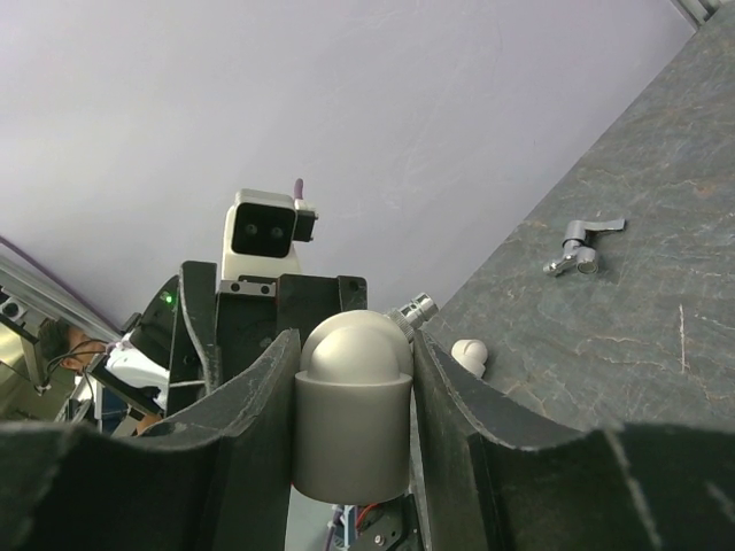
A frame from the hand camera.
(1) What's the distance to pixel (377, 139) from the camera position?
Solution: 725 mm or so.
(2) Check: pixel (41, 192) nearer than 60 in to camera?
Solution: Yep
